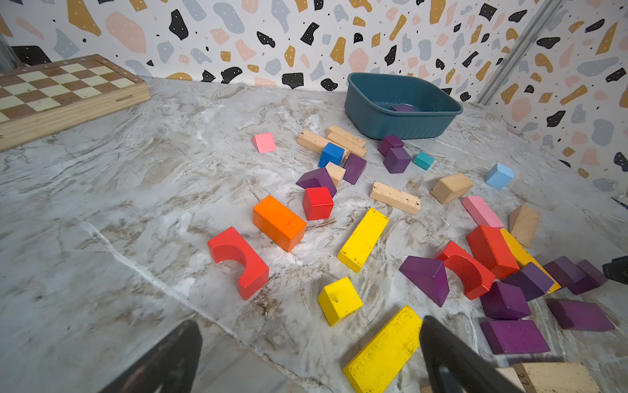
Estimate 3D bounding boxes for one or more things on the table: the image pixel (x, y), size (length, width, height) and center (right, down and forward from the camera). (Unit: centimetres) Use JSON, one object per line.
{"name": "red block", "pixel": [229, 245], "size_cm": [6.1, 2.8, 3.0], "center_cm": [-7.1, 6.2, 20.7]}
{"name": "orange block", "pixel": [284, 227], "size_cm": [6.0, 2.9, 2.9], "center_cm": [-4.0, 3.3, 24.4]}

